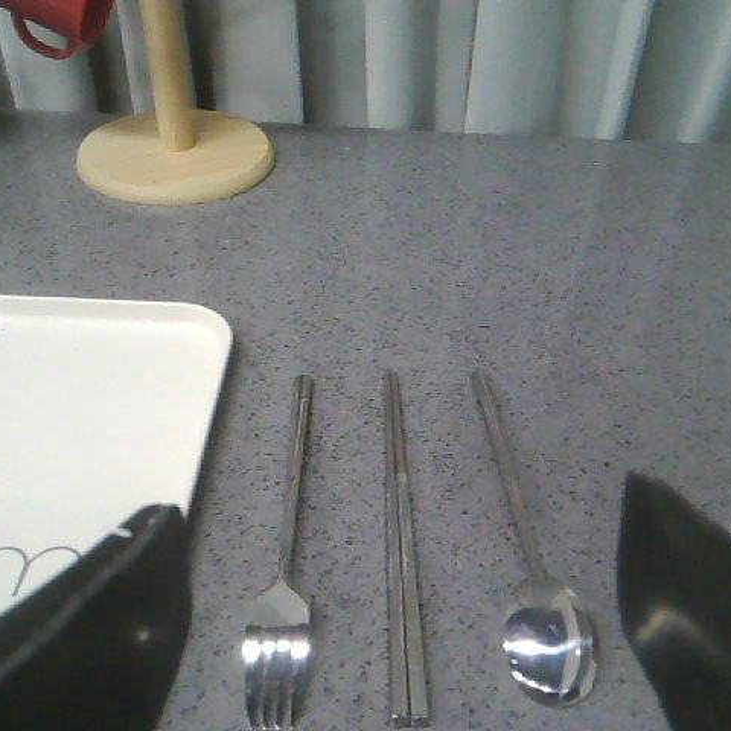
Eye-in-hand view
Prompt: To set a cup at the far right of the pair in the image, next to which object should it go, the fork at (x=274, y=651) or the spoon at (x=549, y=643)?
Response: the spoon

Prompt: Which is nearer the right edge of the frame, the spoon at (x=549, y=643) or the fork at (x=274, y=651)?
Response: the spoon

